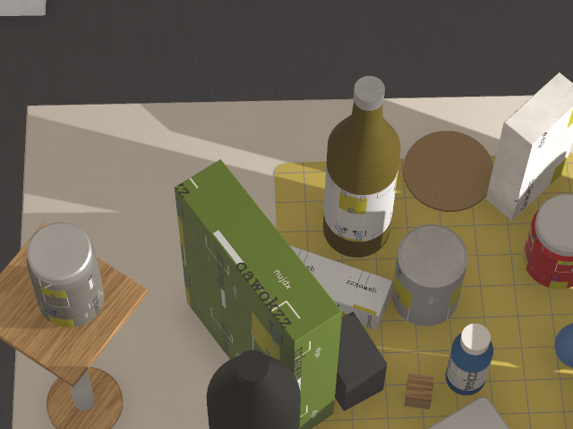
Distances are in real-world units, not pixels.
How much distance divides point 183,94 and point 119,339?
126.8 centimetres

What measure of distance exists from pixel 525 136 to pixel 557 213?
102 mm

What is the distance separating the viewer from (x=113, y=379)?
1.872m

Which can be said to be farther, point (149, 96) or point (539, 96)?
point (149, 96)

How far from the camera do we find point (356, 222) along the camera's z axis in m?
1.870

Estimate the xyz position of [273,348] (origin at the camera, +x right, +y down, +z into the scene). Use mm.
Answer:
(-13, 130, 1689)

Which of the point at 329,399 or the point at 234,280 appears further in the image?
the point at 329,399

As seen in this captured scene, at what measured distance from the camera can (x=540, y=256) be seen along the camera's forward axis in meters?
1.880

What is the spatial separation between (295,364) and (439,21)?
1.642 metres

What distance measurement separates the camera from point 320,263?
6.231 ft

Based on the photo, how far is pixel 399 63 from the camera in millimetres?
3152

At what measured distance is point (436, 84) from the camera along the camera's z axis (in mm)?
3132

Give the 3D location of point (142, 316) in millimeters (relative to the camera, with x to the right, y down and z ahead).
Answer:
(-158, 113, 1914)

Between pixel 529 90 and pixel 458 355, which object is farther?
pixel 529 90

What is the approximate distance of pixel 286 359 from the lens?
167.1 cm

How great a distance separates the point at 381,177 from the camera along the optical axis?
1788 millimetres

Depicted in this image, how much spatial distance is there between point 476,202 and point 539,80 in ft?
3.963

